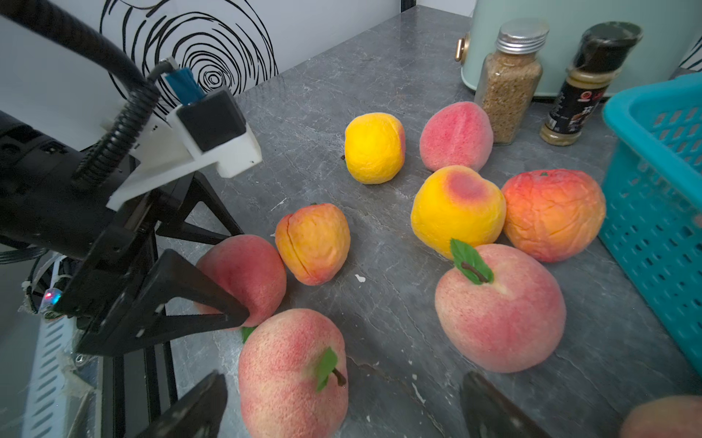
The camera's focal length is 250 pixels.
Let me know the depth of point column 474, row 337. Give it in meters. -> Estimated at 0.152 m.
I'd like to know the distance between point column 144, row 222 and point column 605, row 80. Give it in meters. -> Estimated: 0.411 m.
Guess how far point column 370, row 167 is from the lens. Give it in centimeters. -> Roughly 27.0 cm.
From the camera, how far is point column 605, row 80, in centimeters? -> It's about 23.6 cm away.
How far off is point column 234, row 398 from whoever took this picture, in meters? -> About 0.206 m from the camera.
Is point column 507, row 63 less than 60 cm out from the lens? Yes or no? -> yes
